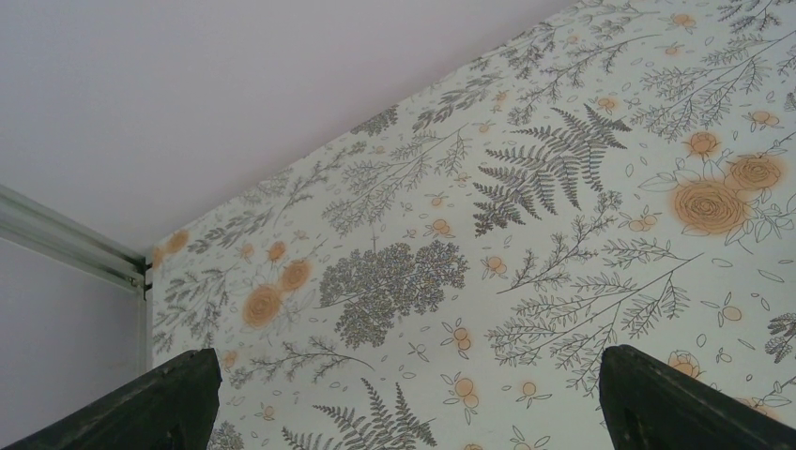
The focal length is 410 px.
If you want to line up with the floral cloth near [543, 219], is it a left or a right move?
right
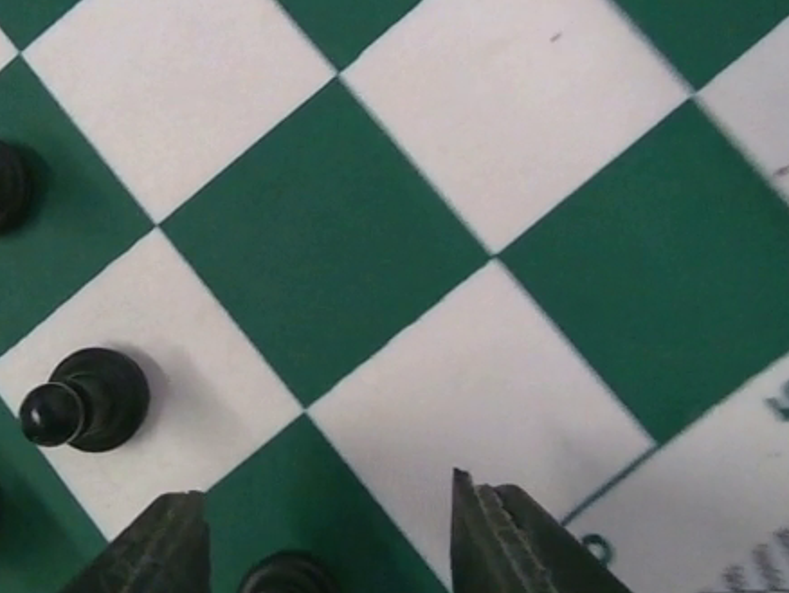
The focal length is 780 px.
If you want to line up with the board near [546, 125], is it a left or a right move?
right
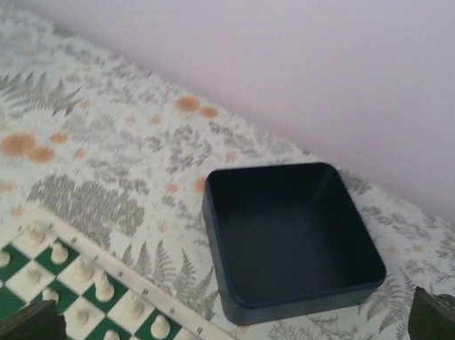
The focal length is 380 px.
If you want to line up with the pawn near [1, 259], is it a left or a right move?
left
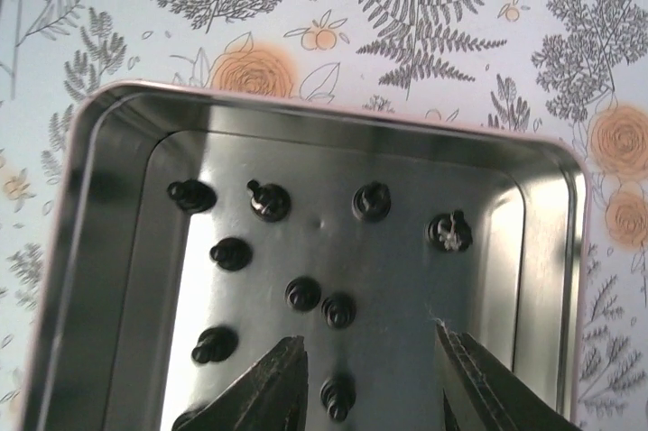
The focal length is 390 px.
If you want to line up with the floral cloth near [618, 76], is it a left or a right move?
right
